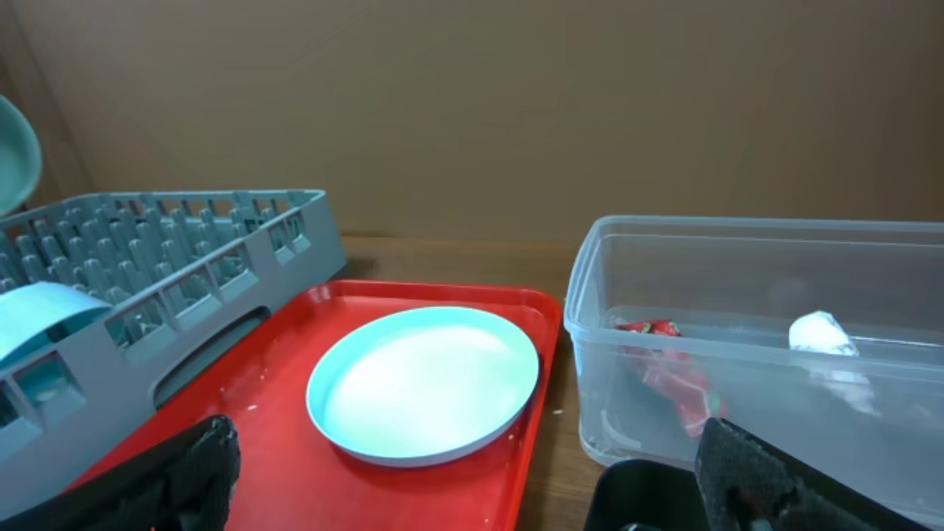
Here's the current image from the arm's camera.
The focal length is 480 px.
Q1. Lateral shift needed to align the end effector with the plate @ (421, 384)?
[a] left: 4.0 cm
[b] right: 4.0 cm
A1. [a]

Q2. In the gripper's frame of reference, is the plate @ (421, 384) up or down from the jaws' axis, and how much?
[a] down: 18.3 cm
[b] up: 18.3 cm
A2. [a]

